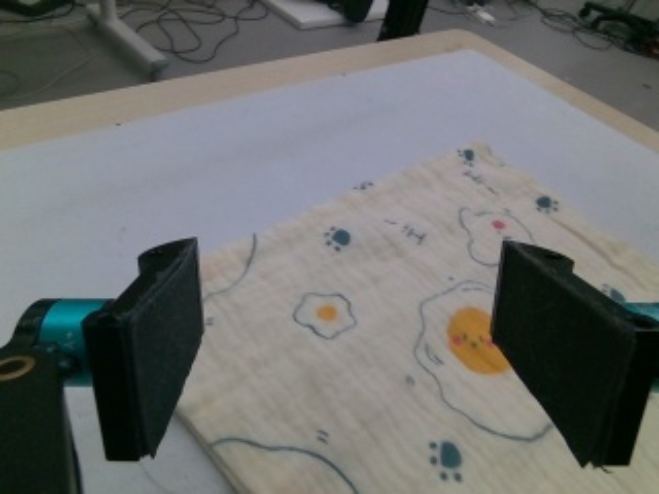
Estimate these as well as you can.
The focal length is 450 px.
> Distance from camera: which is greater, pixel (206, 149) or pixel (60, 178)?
pixel (206, 149)
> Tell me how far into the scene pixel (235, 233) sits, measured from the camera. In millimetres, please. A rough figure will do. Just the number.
242
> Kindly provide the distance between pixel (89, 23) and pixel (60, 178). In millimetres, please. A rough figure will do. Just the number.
1870
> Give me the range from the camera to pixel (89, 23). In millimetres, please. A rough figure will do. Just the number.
1708
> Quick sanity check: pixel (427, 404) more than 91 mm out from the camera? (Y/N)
Y
